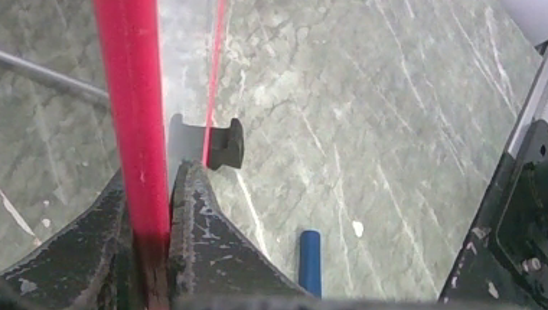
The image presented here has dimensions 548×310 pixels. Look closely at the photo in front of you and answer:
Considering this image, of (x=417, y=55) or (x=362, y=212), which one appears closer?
(x=362, y=212)

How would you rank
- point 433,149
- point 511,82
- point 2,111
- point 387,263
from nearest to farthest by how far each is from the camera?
1. point 2,111
2. point 387,263
3. point 433,149
4. point 511,82

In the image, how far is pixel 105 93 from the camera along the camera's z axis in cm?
30.7

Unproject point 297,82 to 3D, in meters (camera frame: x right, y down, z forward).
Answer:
(0.015, -0.048, 0.417)

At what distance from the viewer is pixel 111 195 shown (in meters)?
0.12

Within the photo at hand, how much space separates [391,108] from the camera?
47.9 centimetres

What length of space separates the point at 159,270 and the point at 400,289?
319mm

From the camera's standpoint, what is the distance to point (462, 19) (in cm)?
62.4

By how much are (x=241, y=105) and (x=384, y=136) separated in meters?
0.13

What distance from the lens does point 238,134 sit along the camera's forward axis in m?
0.33

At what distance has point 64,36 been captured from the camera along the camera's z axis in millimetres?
305

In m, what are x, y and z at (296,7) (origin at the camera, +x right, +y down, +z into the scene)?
(0.015, -0.107, 0.450)

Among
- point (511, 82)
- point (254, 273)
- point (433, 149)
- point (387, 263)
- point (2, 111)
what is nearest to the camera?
point (254, 273)

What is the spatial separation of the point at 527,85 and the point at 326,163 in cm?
34.4

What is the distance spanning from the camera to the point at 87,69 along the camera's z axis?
307 millimetres

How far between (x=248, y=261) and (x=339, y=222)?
30.2cm

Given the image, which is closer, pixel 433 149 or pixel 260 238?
pixel 260 238

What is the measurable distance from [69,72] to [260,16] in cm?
16.0

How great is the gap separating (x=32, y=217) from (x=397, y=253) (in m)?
0.24

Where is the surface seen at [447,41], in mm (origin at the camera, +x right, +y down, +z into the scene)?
(156, -105, 585)

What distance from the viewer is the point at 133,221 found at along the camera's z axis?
9.9 cm

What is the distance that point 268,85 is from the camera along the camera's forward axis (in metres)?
0.40

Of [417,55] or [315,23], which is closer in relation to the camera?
[315,23]
